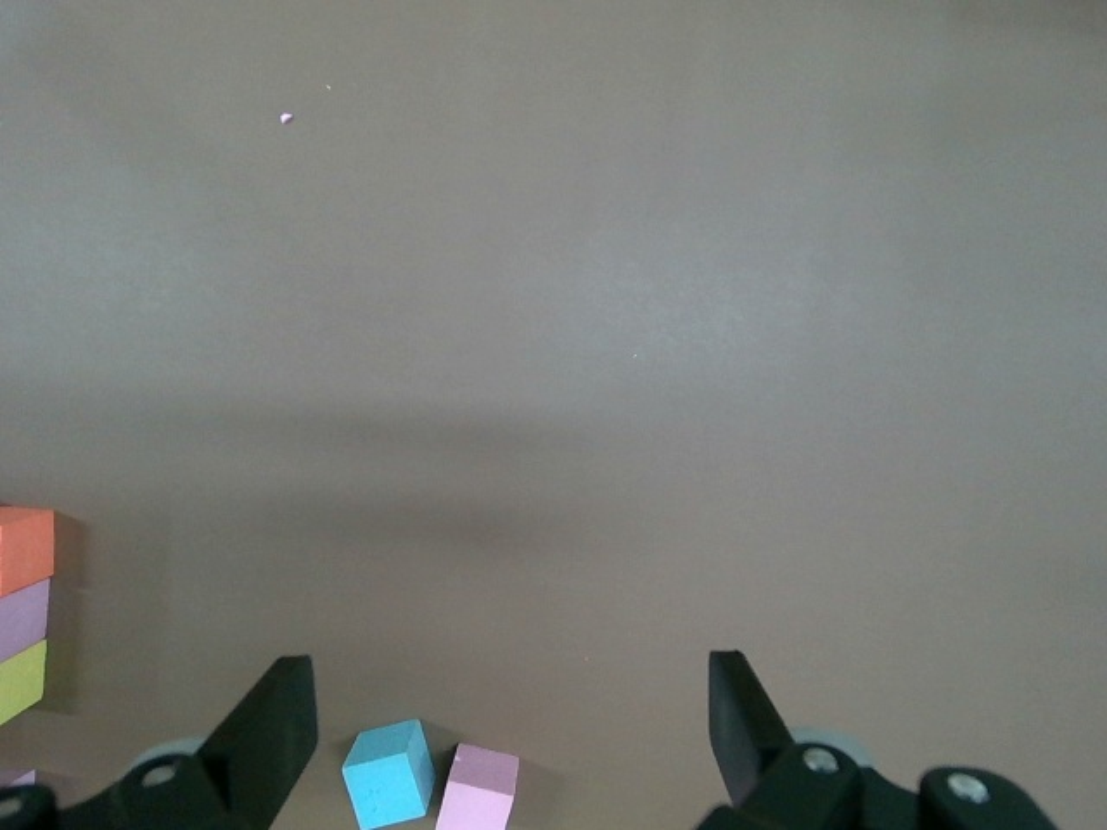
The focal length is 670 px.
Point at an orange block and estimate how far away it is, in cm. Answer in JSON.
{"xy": [25, 528], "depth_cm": 58.7}
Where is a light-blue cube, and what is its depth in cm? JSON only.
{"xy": [386, 770], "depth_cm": 57.5}
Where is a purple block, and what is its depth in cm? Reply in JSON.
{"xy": [37, 600], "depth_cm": 61.1}
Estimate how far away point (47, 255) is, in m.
0.598
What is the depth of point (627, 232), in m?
0.584
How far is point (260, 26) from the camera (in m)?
0.575
